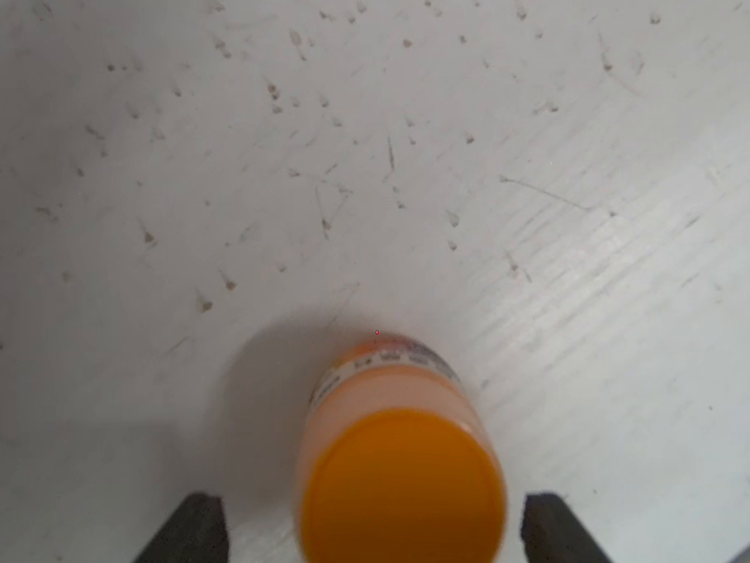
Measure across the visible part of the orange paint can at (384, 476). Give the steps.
Physical size ≈ 3.3 cm
Edge pixels: (295, 475), (504, 479)
Size in pixels = √((504 - 295)² + (479 - 475)²) = 209 px
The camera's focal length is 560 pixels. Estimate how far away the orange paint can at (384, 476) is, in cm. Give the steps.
Depth = focal length × physical size / size in pixels = 560 × 3.3 / 209 = 8.8 cm
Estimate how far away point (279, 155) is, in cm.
11.5
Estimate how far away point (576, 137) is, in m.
0.118
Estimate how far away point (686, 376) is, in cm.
12.0
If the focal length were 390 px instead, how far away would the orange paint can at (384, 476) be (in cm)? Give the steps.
Depth = focal length × physical size / size in pixels = 390 × 3.3 / 209 = 6.2 cm
